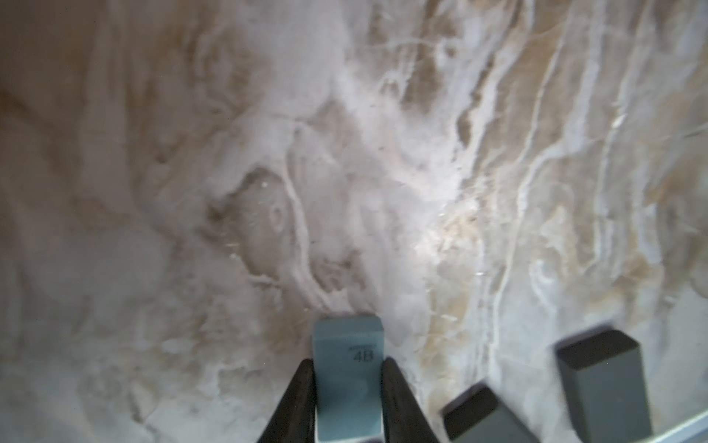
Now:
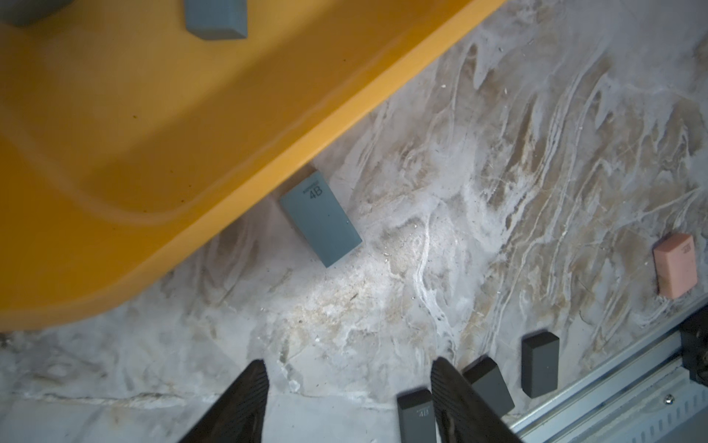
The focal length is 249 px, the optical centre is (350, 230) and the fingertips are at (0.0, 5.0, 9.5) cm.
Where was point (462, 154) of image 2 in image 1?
[310, 11]
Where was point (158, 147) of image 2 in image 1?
out of view
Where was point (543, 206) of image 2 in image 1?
[547, 73]
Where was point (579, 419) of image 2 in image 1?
out of view
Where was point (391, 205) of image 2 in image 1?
[203, 157]
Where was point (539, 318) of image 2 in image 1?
[587, 307]
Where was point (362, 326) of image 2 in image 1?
[235, 363]
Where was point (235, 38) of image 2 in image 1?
out of view
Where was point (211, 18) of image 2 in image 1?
out of view
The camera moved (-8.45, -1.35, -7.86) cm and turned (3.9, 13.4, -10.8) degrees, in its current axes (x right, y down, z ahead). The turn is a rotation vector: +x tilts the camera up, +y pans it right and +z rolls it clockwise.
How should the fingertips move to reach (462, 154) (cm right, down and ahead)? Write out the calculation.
Match in image 1: (310, 11)
Lens distortion: small
With the camera's turn undone = (310, 11) rotated by (-3.9, -13.4, 10.8) degrees = (293, 22)
Disparity in x = 293 - 462 = -169 px
Pixels from centre = 293 - 350 = -57 px
Depth = (focal length * move right - pixels from centre * move ahead) / disparity = (249 * (-8.45) - (-57) * (-7.86)) / (-169) = (-2104.05 - 448.02) / (-169) = -2552.07 / (-169) = 15.1 cm
Right of the camera ≈ 6.8 cm
Down from the camera ≈ -4.3 cm
Offset = (right, down, depth) - fingertips = (6.8, -4.3, 15.1) - (0.0, 5.0, 9.5) = (6.8, -9.3, 5.6) cm
Between the fingers? no
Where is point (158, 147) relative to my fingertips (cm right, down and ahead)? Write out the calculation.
Match in image 1: out of view, so can't triangulate
Estimated depth ≈ 11.5 cm
Right of the camera ≈ -8.9 cm
Down from the camera ≈ -3.6 cm
Offset = (right, down, depth) - fingertips = (-8.9, -3.6, 11.5) - (0.0, 5.0, 9.5) = (-8.9, -8.6, 2.0) cm
Between the fingers? no
